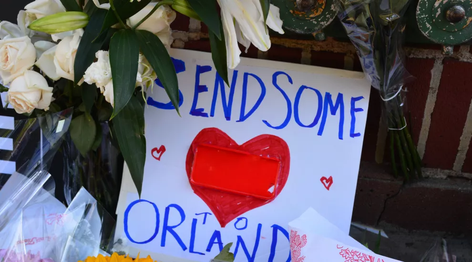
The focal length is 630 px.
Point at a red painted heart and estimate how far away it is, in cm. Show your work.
Position in the image: (231, 200)
Edge pixels: (204, 201), (279, 137)
Size in pixels = sqrt((279 - 204)^2 + (201 - 137)^2) = 99 px
Actual size: about 16.0 cm
Distance from the camera = focal length * actual size / size in pixels = 630 * 16.0 / 99 = 101.8 cm
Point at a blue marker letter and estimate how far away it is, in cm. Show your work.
Position in the image: (286, 99)
Edge pixels: (282, 71), (282, 128)
Size in pixels = 128 - 71 = 57 px
Actual size: about 9.2 cm
Distance from the camera = focal length * actual size / size in pixels = 630 * 9.2 / 57 = 101.7 cm
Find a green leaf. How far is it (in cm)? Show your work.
Position in the image: (132, 138)
Edge pixels: (131, 97), (139, 196)
Size in pixels = sqrt((139 - 131)^2 + (196 - 97)^2) = 99 px
Actual size: about 15.3 cm
Distance from the camera = focal length * actual size / size in pixels = 630 * 15.3 / 99 = 97.4 cm
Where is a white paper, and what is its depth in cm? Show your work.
Position in the image: (322, 228)
Edge pixels: (295, 219), (367, 249)
Size in pixels = sqrt((367 - 295)^2 + (249 - 219)^2) = 78 px
Actual size: about 11.6 cm
Distance from the camera = focal length * actual size / size in pixels = 630 * 11.6 / 78 = 93.7 cm
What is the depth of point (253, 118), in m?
1.031
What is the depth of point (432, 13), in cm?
91.4
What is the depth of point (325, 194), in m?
1.002
